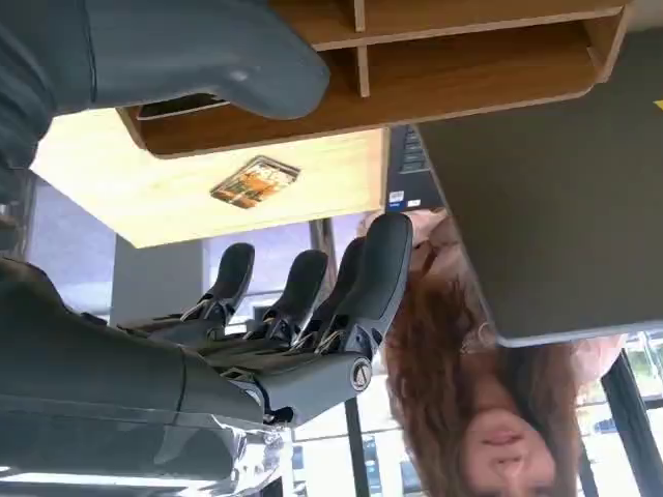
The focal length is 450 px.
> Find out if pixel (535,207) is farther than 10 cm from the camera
yep
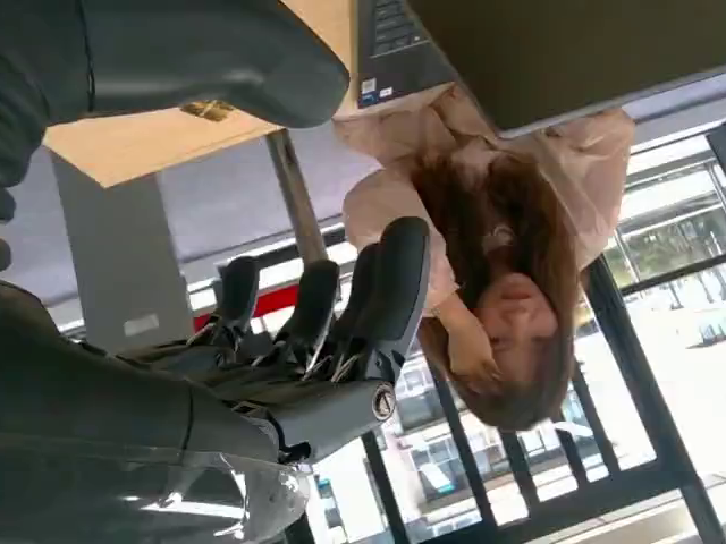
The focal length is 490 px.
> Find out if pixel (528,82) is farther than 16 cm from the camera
yep
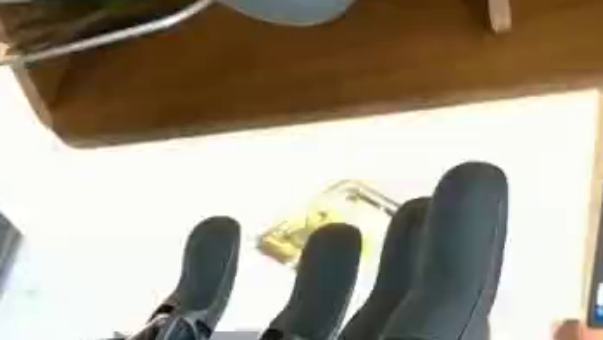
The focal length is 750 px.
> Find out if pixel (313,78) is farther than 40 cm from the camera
nope
